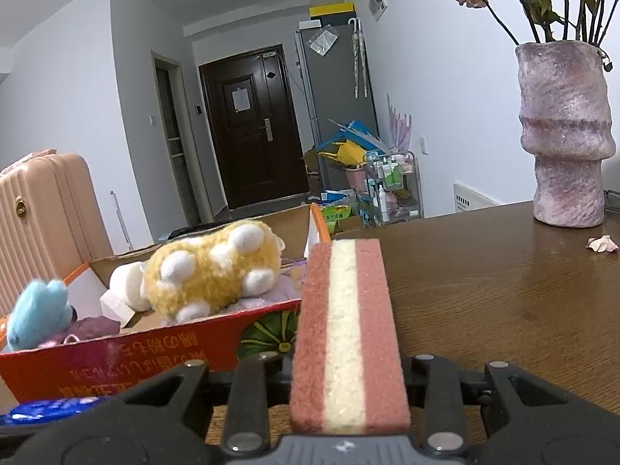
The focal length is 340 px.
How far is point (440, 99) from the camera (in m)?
1.28
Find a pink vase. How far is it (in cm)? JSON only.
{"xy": [566, 112], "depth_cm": 30.9}
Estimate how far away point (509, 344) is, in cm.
21.7
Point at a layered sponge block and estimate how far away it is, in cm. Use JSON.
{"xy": [346, 370], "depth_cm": 8.5}
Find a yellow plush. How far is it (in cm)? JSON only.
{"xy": [193, 278], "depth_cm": 20.2}
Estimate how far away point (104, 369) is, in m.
0.18
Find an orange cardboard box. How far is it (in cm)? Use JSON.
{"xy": [104, 365], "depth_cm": 18.0}
